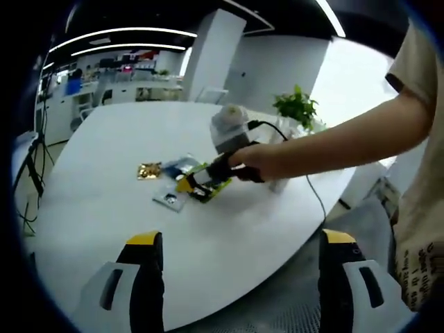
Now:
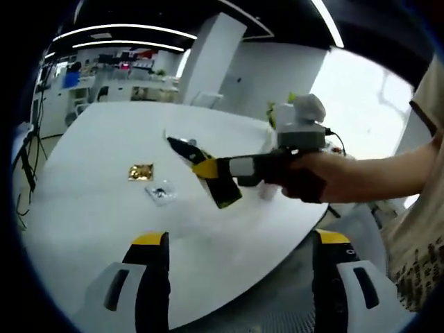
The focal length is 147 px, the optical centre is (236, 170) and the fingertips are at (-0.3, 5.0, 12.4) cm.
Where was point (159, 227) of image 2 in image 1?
[165, 227]
